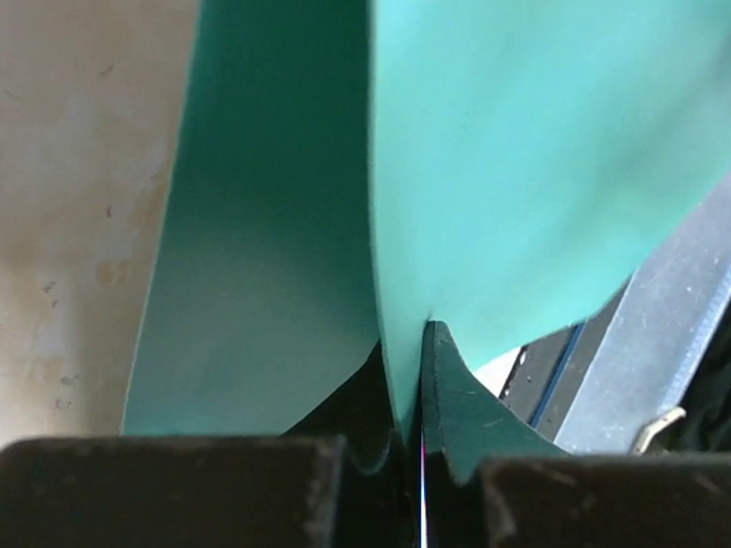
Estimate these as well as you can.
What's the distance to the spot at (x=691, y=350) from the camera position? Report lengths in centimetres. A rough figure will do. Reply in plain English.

The camera is separated from the spot at (x=691, y=350) by 72cm.

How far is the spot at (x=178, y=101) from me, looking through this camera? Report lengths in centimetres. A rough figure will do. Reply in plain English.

Looking through the camera, the spot at (x=178, y=101) is about 15cm away.

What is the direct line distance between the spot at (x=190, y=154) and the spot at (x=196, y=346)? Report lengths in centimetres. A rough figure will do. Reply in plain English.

Measured point to point, the spot at (x=190, y=154) and the spot at (x=196, y=346) are 6cm apart.

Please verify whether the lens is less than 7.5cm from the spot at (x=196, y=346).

no

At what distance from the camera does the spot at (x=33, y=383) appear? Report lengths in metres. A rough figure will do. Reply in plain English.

Along the camera's viewing axis, the spot at (x=33, y=383) is 0.16m out.

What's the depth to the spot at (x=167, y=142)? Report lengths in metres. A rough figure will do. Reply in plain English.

The z-distance from the camera to the spot at (x=167, y=142) is 0.15m.

